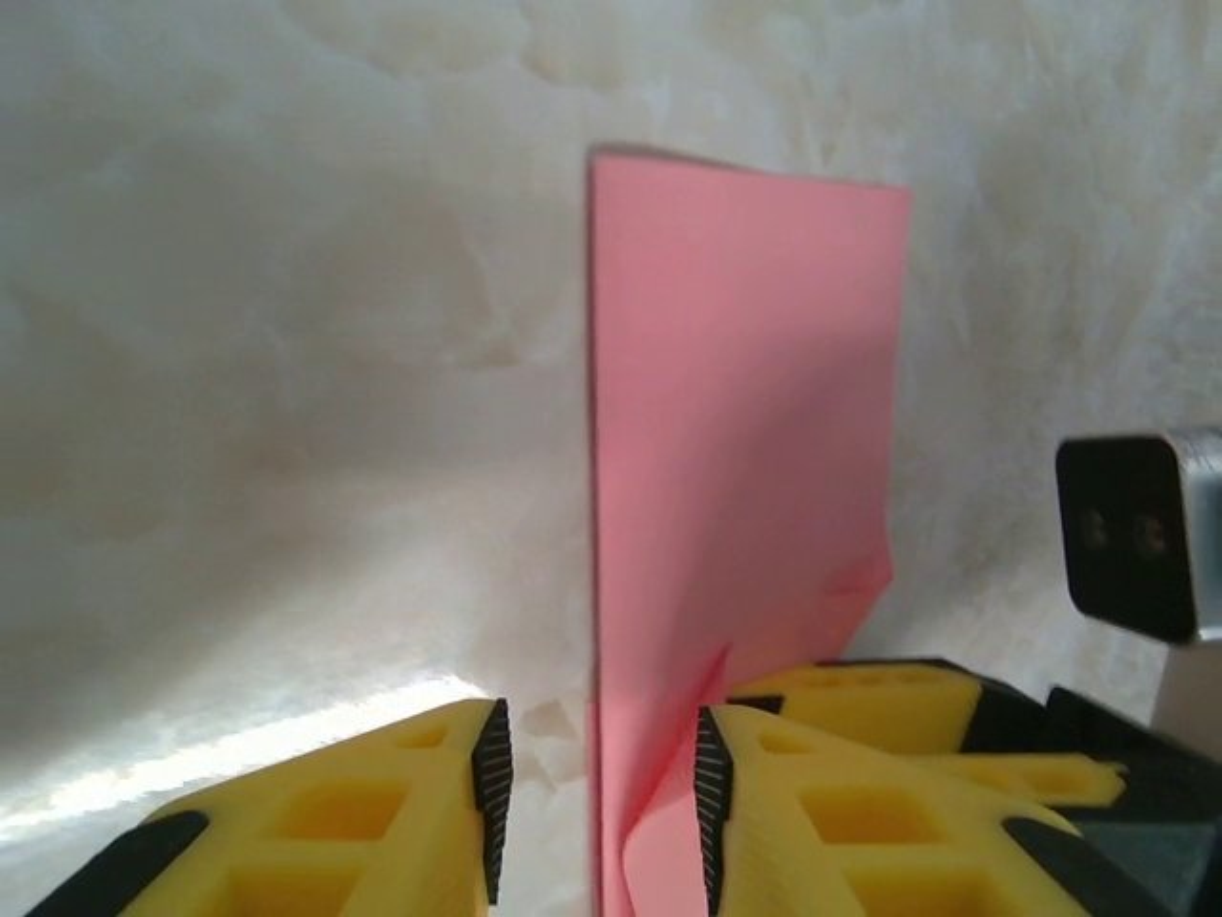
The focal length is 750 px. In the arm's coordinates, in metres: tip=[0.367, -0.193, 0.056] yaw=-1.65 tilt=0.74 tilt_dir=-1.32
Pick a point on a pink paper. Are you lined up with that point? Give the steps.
Pink paper: pixel (749, 287)
Where the gripper would land, going straight down: (444, 629)
Offset right in the image ≈ 0.070 m
Offset up in the image ≈ 0.055 m
Image right, in the arm's axes = (cos(yaw), sin(yaw)) = (cos(-1.65), sin(-1.65)) = (-0.079, -0.997)
Image up, in the arm's axes = (-sin(yaw), cos(yaw)) = (0.997, -0.079)
Move = offset right · image right + offset up · image up = 0.070 · (-0.079, -0.997) + 0.055 · (0.997, -0.079) = (0.049, -0.074) m
Target = tip + move = (0.367, -0.193) + (0.049, -0.074) = (0.416, -0.267) m
Length of the move = √(0.049² + (-0.074)²) = 0.089 m
Lined up (within 0.02 m)? 0.089 ≥ 0.02, so no
